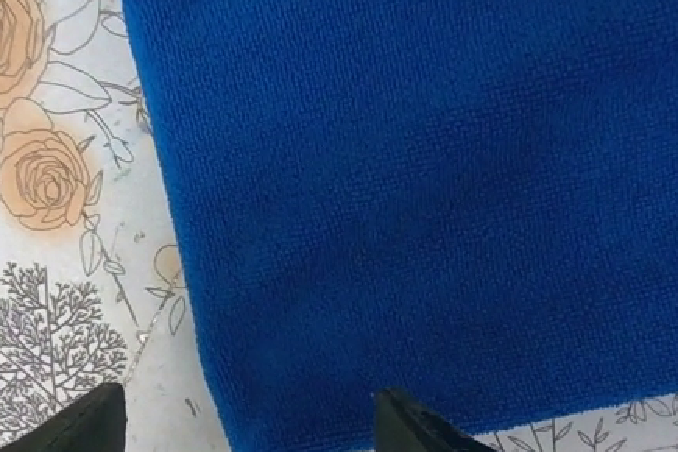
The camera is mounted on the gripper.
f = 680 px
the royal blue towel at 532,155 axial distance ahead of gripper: 43 mm
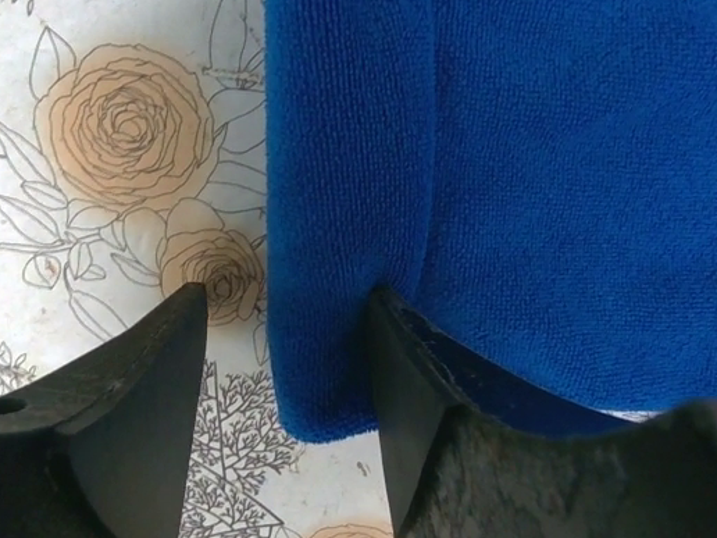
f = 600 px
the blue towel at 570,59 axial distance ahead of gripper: 34 mm
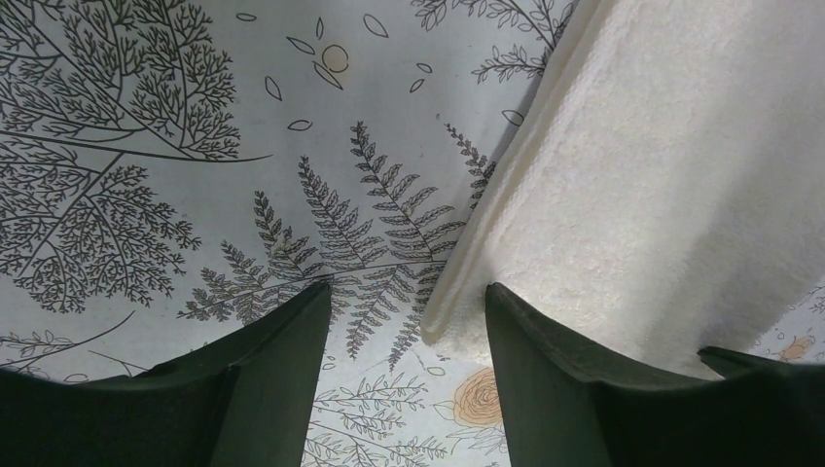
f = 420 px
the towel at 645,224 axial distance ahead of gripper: 22 mm
